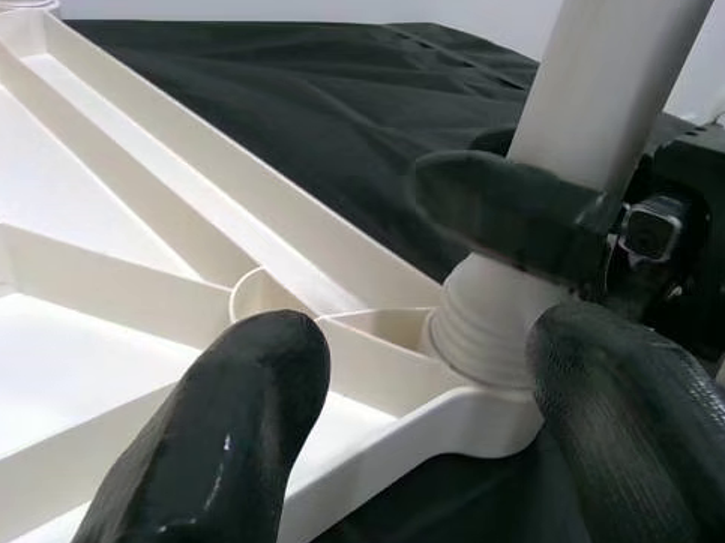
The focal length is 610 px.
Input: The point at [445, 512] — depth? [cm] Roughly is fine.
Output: roughly 18 cm
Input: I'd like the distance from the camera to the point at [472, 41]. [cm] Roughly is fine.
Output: roughly 82 cm
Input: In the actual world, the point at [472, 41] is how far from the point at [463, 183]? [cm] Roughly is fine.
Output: roughly 73 cm
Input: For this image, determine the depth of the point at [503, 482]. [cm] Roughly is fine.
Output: roughly 19 cm
